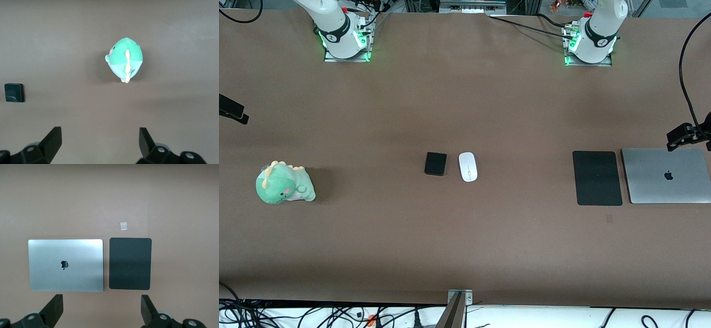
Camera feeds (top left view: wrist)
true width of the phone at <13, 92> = 7.9 cm.
